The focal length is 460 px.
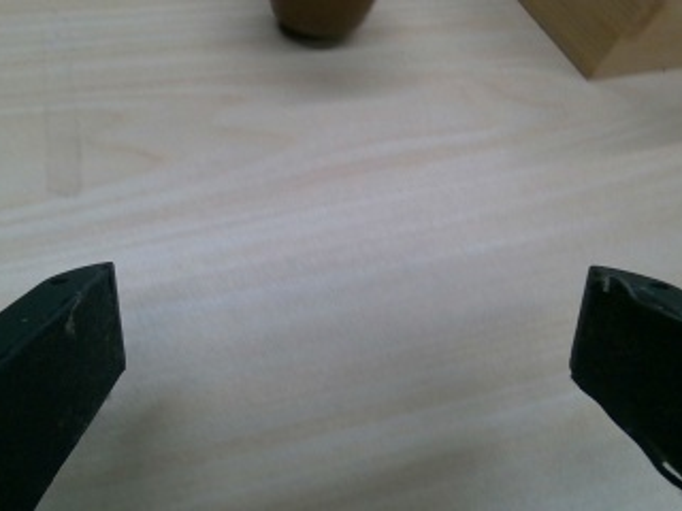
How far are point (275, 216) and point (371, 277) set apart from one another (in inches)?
1.29

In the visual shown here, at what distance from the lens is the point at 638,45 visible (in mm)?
179

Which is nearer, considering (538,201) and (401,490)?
(401,490)

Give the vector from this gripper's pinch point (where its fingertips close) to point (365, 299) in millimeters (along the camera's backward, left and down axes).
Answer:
(-9, -6, 4)

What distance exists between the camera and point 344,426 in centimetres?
10.6

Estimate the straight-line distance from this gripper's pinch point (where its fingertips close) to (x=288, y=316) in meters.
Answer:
0.02

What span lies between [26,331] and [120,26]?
0.15m

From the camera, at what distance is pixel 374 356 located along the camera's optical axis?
115 millimetres

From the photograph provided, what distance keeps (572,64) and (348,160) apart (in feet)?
0.36

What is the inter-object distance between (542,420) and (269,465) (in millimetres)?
65

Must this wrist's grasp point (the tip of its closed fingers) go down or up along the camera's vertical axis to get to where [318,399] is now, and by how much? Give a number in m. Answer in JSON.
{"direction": "down", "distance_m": 0.026}

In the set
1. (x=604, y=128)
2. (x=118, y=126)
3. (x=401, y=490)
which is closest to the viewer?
(x=401, y=490)

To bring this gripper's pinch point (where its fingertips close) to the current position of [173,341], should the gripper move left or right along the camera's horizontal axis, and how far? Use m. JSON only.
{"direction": "left", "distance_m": 0.041}

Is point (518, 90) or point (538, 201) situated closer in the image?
point (538, 201)

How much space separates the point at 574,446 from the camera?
11.2 cm

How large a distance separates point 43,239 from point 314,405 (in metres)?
0.08

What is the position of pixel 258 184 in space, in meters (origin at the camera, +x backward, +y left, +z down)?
(-0.138, 0.025, -0.021)

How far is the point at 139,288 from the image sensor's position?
0.12 meters

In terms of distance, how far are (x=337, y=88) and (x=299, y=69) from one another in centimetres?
1.6

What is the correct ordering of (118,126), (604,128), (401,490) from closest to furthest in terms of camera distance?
1. (401,490)
2. (118,126)
3. (604,128)

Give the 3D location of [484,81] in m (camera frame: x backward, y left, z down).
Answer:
(-0.178, -0.054, -0.065)

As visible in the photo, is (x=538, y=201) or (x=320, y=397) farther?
(x=538, y=201)

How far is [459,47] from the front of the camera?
0.616 feet

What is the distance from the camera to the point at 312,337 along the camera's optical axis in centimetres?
11.5

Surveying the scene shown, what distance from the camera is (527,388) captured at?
0.12 m

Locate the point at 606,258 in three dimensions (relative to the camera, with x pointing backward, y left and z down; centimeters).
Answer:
(-14.3, -7.8, 0.1)

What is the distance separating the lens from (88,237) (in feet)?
0.39
